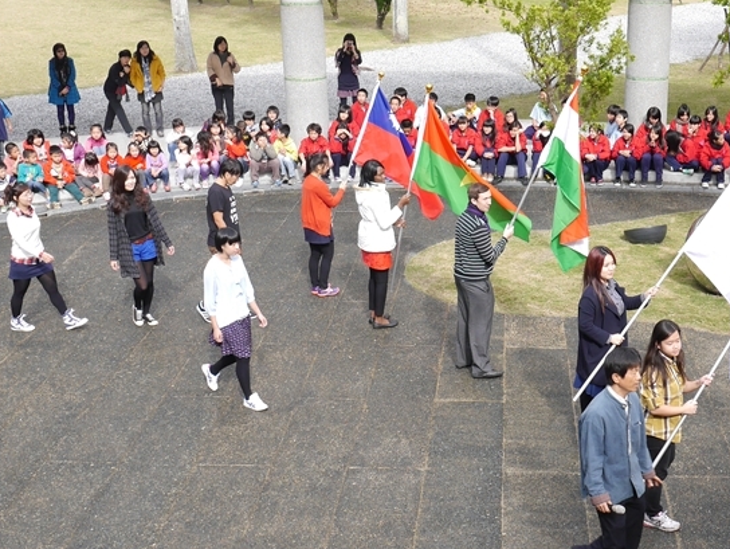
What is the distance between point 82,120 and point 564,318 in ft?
52.6

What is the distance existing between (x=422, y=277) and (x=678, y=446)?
17.0ft

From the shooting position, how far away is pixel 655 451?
309 inches

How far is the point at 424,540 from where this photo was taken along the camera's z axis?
836 centimetres

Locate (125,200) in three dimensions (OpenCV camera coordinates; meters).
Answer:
(-2.46, -0.76, 11.71)

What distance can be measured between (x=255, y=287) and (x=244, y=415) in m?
3.51

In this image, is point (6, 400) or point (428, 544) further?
point (6, 400)

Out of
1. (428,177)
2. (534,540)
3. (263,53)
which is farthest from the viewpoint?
(263,53)

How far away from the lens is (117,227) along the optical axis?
1195cm

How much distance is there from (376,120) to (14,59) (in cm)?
2407

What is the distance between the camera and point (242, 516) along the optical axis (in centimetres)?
887

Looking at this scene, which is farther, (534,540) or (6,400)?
(6,400)

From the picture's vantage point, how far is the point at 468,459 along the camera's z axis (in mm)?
9492

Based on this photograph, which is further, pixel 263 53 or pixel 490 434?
pixel 263 53

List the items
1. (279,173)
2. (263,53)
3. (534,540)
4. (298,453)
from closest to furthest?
(534,540), (298,453), (279,173), (263,53)

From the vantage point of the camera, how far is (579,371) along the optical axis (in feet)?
29.9

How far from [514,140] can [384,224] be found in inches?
303

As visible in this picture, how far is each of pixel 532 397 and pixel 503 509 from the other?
2.06 meters

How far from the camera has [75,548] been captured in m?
8.59

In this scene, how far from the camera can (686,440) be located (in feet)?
31.7

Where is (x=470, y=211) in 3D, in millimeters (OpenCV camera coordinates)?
(999, -597, 10439)

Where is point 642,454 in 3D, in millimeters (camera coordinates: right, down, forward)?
(1785, 1161, 7035)

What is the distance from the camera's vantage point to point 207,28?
132ft
